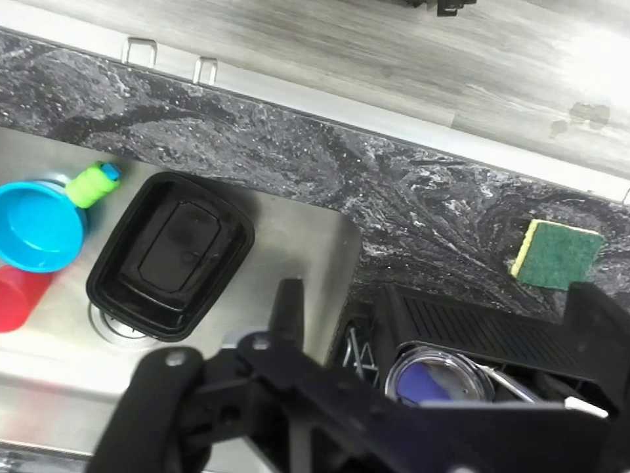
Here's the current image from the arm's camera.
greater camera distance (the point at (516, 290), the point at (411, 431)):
the point at (516, 290)
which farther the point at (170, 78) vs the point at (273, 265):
the point at (273, 265)
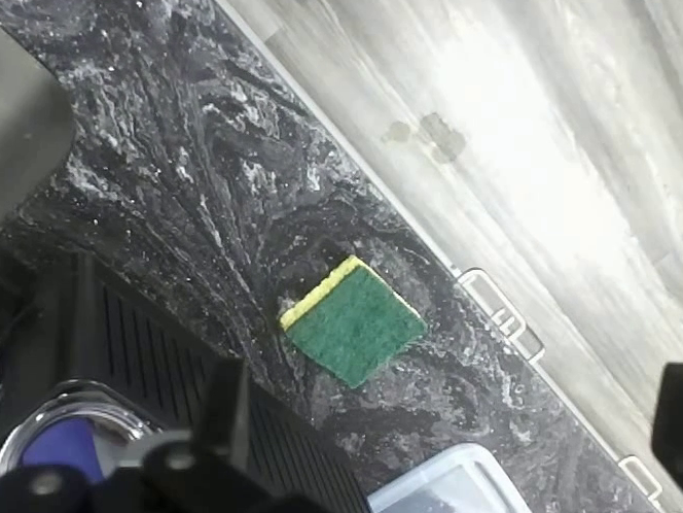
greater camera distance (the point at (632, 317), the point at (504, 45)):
the point at (632, 317)
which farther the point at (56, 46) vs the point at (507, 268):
the point at (507, 268)
